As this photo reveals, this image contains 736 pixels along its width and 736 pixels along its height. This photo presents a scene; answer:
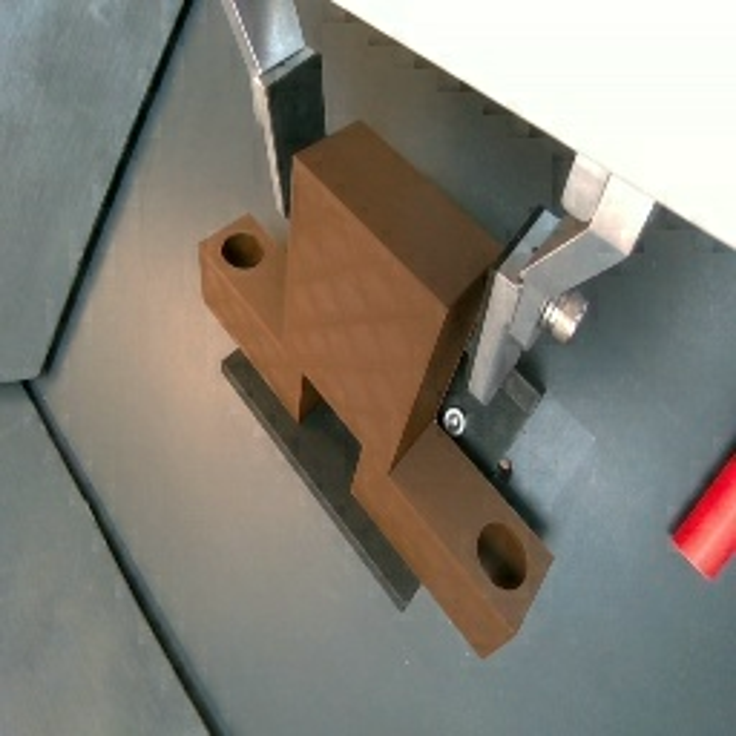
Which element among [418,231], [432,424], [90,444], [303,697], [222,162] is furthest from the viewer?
[90,444]

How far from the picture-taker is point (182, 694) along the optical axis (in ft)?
0.873

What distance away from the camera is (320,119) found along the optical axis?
0.152 m

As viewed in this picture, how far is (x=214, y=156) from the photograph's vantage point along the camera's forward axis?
10.49 inches

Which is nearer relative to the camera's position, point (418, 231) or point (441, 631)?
point (418, 231)

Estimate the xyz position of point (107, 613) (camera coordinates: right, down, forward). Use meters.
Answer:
(-0.158, 0.116, 0.279)

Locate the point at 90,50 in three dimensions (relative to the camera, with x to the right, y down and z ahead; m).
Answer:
(-0.161, -0.143, 0.266)

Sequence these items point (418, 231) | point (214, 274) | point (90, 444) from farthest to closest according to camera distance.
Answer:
point (90, 444) > point (214, 274) > point (418, 231)

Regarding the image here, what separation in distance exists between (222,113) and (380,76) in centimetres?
10.0

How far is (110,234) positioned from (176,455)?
0.125 m

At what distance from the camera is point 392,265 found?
0.403ft

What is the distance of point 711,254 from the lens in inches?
6.66

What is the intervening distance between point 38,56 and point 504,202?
27.4 cm

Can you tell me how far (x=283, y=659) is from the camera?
0.814 ft

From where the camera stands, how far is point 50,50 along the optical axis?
0.860 feet

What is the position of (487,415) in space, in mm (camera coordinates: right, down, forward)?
(56, 16, 198)

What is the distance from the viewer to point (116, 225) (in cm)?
30.1

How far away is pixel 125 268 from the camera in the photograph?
0.298 meters

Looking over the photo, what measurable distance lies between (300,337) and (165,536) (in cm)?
17.4

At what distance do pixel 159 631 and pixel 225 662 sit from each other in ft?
0.176

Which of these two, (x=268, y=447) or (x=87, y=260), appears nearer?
(x=268, y=447)

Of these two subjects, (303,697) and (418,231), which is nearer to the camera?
(418,231)

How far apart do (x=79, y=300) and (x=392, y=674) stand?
0.920 feet
